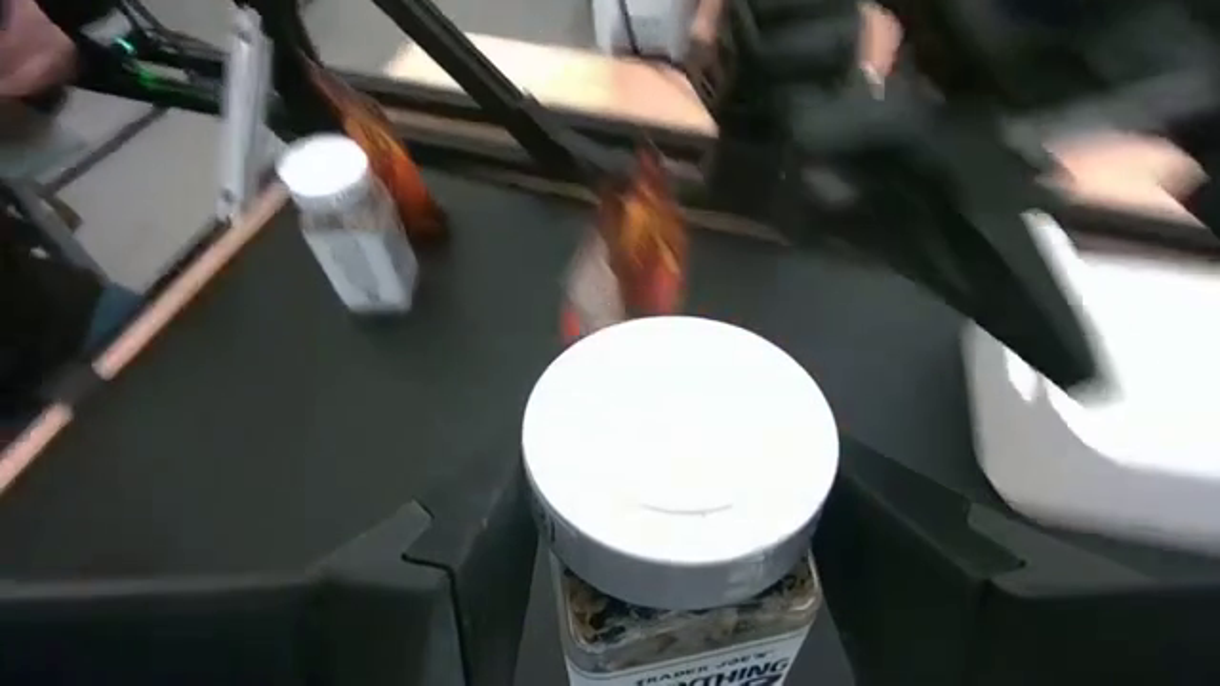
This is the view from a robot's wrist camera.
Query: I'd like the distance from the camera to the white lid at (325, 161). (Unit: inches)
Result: Approximately 13.2in.
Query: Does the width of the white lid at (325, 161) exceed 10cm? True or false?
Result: false
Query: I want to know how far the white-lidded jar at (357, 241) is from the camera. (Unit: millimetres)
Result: Close to 352mm.
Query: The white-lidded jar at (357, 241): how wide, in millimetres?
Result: I'd put it at 51mm.
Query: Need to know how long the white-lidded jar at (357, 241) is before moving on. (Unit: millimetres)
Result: Best guess, 113mm.
